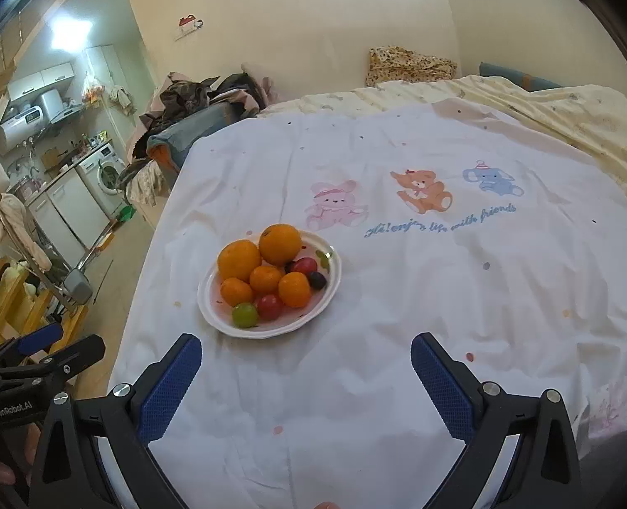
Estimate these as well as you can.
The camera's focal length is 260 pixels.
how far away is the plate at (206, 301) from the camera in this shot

31.6 cm

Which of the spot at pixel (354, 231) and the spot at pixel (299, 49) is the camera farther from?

the spot at pixel (299, 49)

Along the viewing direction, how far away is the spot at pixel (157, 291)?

35.3 cm

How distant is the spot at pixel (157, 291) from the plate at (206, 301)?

11.4 cm

